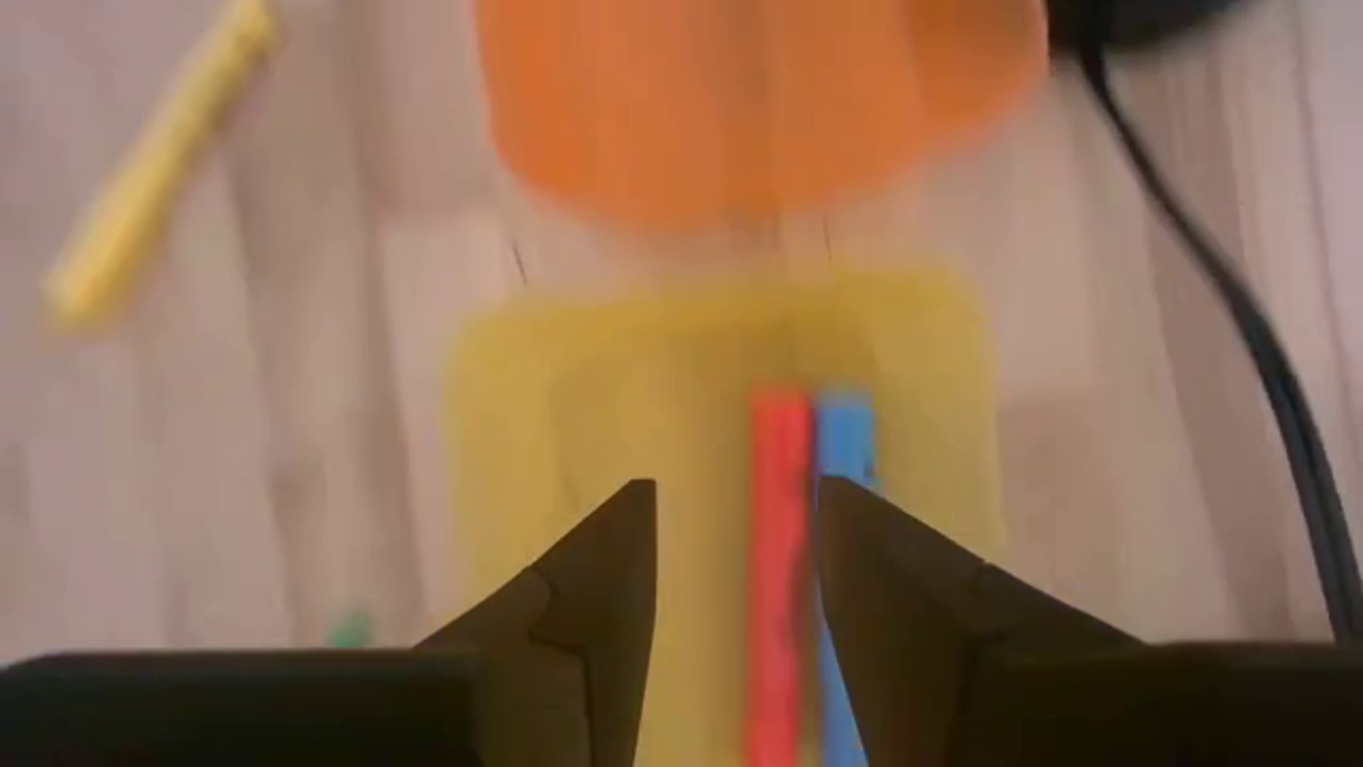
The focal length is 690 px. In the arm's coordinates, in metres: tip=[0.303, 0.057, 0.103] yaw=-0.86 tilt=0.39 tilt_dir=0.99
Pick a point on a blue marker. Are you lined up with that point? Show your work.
Blue marker: pixel (846, 461)
Going straight down, the gripper lands at: (749, 454)
Gap right in the image ≈ 0.029 m
Gap up in the image ≈ -0.002 m
Image right, in the arm's axes = (cos(yaw), sin(yaw)) = (cos(-0.86), sin(-0.86)) = (0.652, -0.758)
Image up, in the arm's axes = (-sin(yaw), cos(yaw)) = (0.758, 0.652)
Move = gap right × image right + gap up × image up = 0.029 × (0.652, -0.758) + (-0.002) × (0.758, 0.652) = (0.017, -0.023) m
Target = tip + move = (0.303, 0.057) + (0.017, -0.023) = (0.320, 0.034) m
Length of the move = √(0.017² + (-0.023)²) = 0.029 m
Lined up (within 0.02 m)? 0.029 ≥ 0.02, so no
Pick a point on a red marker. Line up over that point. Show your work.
Red marker: pixel (778, 559)
Going straight down, the gripper lands at: (749, 454)
Gap right in the image ≈ 0.009 m
Gap up in the image ≈ -0.031 m
Image right, in the arm's axes = (cos(yaw), sin(yaw)) = (cos(-0.86), sin(-0.86)) = (0.652, -0.758)
Image up, in the arm's axes = (-sin(yaw), cos(yaw)) = (0.758, 0.652)
Move = gap right × image right + gap up × image up = 0.009 × (0.652, -0.758) + (-0.031) × (0.758, 0.652) = (-0.018, -0.027) m
Target = tip + move = (0.303, 0.057) + (-0.018, -0.027) = (0.285, 0.030) m
Length of the move = √((-0.018)² + (-0.027)²) = 0.032 m
Lined up to begin with (within 0.02 m)? 0.032 ≥ 0.02, so no
